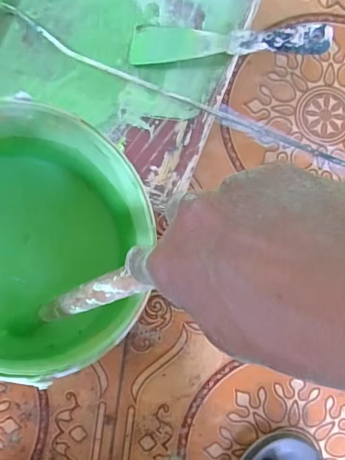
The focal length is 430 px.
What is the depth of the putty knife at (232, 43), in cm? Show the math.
Edges: (129, 46), (332, 41)
Physical span parallel to the image plane ≈ 21.3 cm
Span in pixels = √((332 - 129)² + (46 - 41)²) = 203 px
Distance = focal length · physical span / span in pixels = 430 · 21.3 / 203 = 45.1 cm
